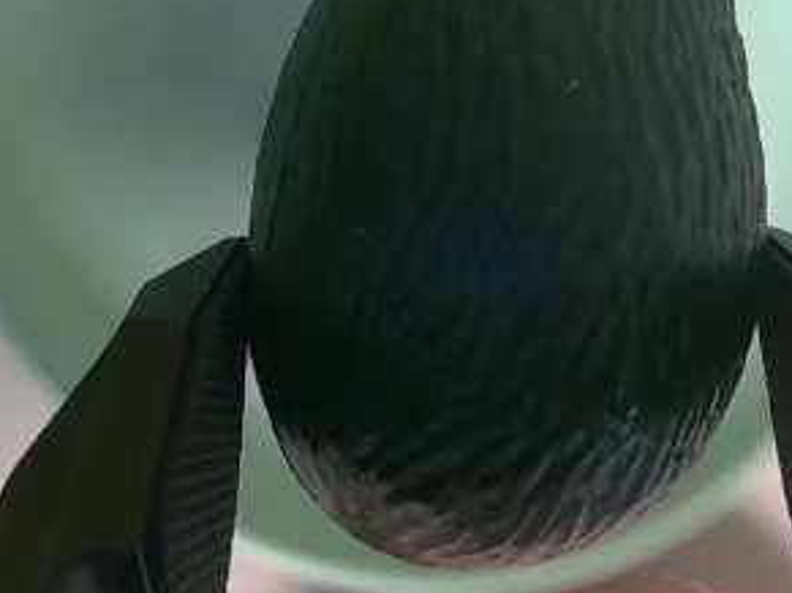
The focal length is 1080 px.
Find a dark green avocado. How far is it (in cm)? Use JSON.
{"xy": [504, 221], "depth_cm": 9.6}
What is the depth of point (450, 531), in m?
0.108
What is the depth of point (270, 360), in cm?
11.1
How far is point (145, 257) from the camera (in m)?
0.154
